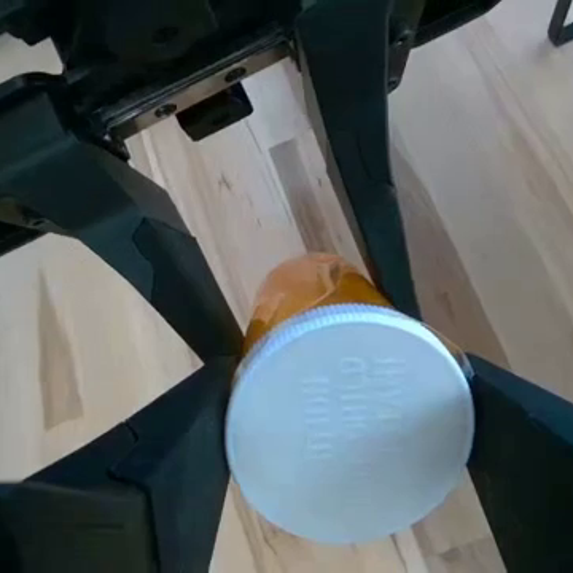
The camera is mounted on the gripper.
Q: Please tell me the depth of the white cap seen at [350, 422] as seen from the camera.
A: 90 millimeters
Q: Measured side to side, is the white cap seen at [350, 422] larger than 30 millimeters?
A: Yes
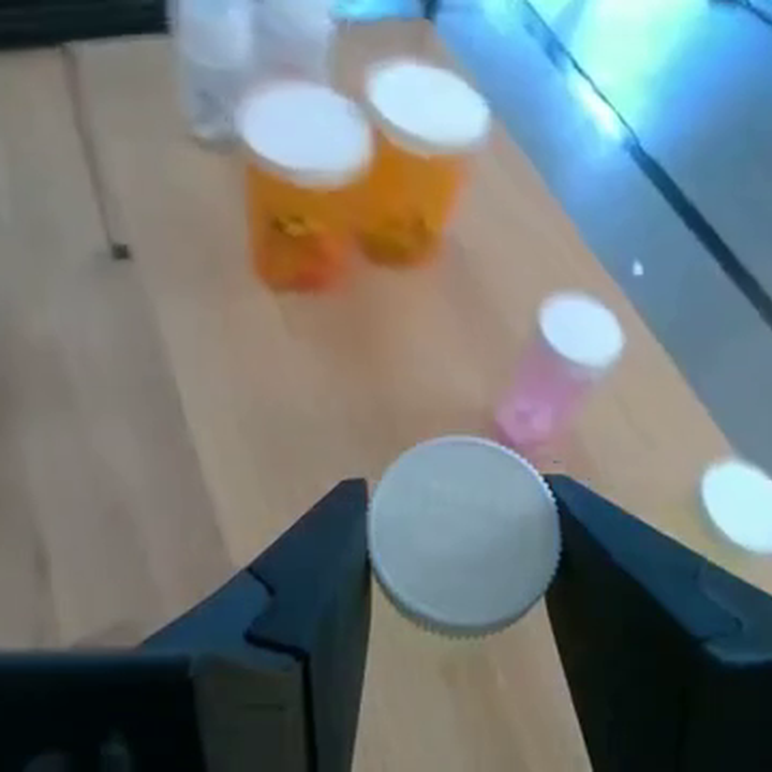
Q: Please tell me the depth of the white-capped bottle seen at [466, 532] as seen from the camera.
A: 90 millimeters
Q: Measured side to side, is the white-capped bottle seen at [466, 532] larger than 10 millimeters?
A: Yes
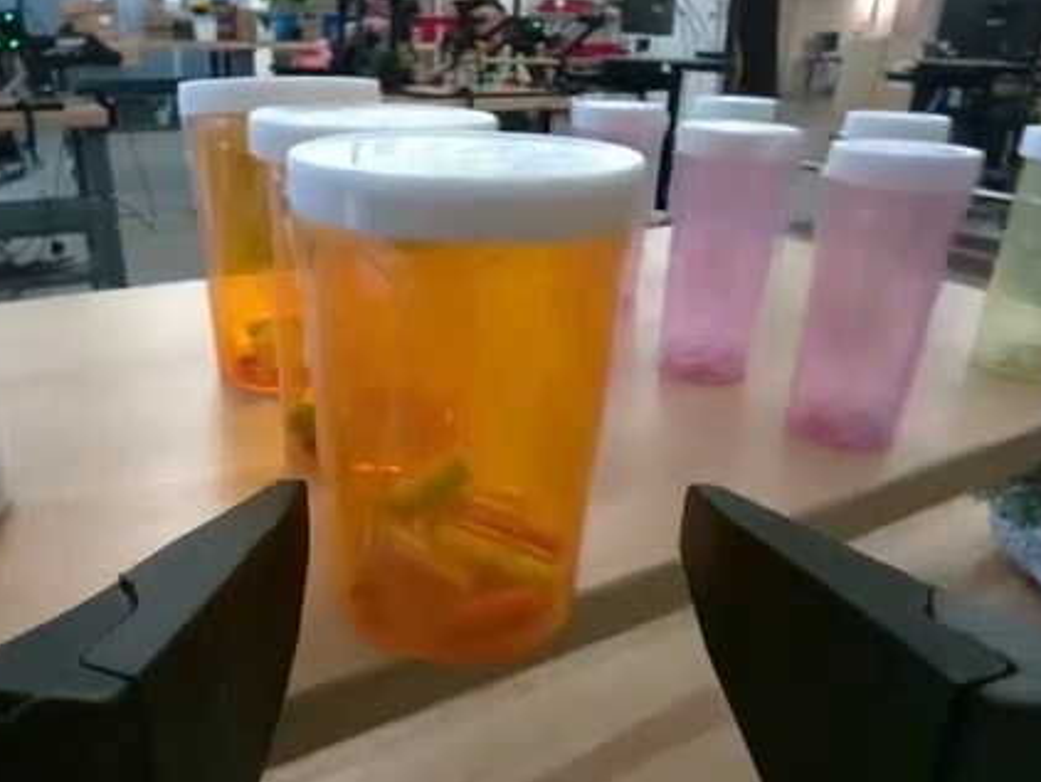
Q: Please tell me the depth of the shelf seen at [114, 415] as seen from the camera.
A: 182 millimeters
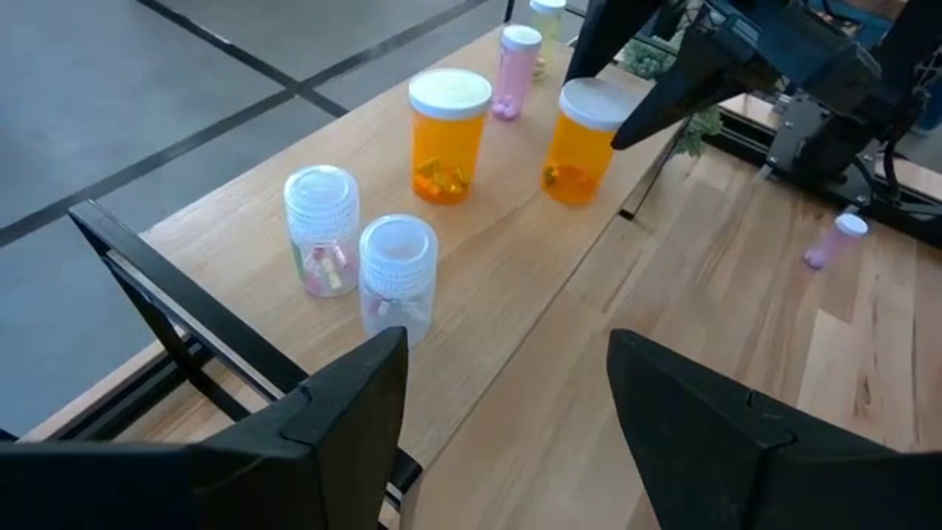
Q: Please tell me the depth of the small light-wood shelf seen at [486, 280] as seen from the camera.
A: 269 millimeters
